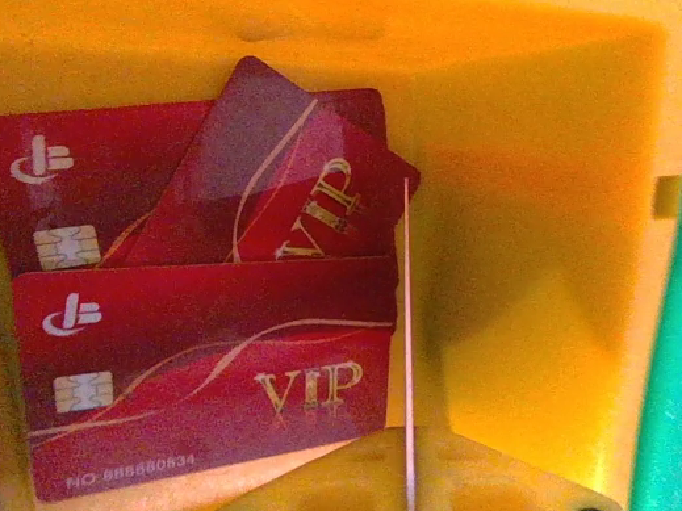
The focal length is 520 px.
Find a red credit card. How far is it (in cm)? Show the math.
Position in the image: (164, 369)
Edge pixels: (23, 388), (386, 359)
Size in pixels = √((386 − 23)² + (388 − 359)²) = 364 px
Actual size ≈ 8.4 cm
Distance from the camera = focal length × actual size / size in pixels = 520 × 8.4 / 364 = 12.0 cm
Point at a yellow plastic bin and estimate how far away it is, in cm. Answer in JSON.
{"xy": [532, 67], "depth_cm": 9.7}
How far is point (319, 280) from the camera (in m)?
0.132
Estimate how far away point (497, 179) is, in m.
0.112
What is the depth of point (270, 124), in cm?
11.8
